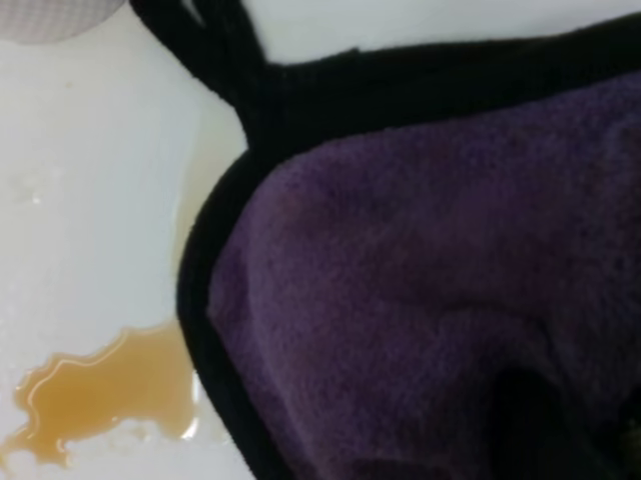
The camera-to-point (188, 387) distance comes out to 135mm.
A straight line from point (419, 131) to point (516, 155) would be 20mm long.
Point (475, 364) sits 114mm from the camera.
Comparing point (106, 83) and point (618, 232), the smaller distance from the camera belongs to point (618, 232).
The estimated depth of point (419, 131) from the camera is 127mm.
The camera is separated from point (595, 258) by 115mm.
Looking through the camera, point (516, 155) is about 121mm away.
